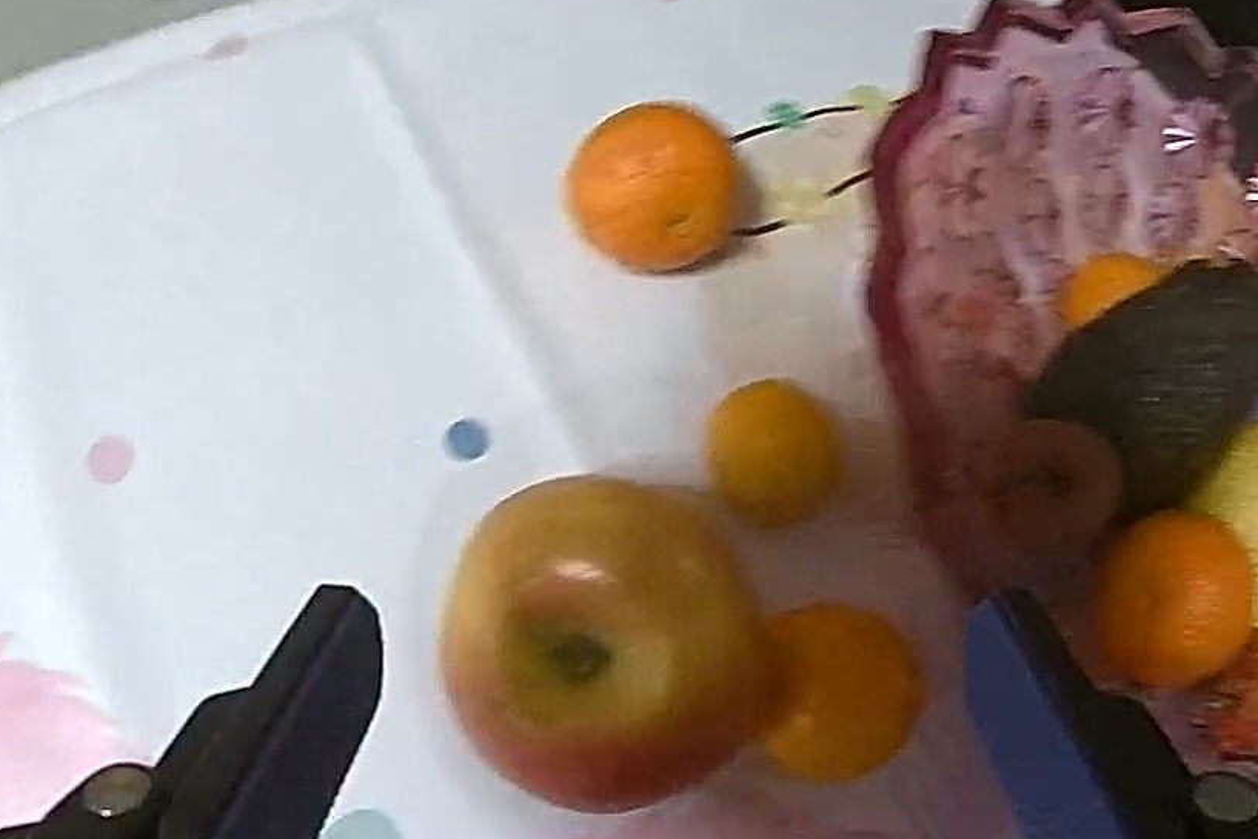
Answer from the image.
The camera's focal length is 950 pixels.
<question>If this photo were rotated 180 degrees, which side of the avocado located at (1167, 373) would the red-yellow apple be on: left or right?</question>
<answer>right</answer>
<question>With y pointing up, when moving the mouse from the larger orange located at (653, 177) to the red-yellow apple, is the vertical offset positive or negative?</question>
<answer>negative</answer>
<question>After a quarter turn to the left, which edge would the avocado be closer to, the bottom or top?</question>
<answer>top</answer>
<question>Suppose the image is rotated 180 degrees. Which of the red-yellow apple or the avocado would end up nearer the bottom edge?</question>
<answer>the avocado</answer>
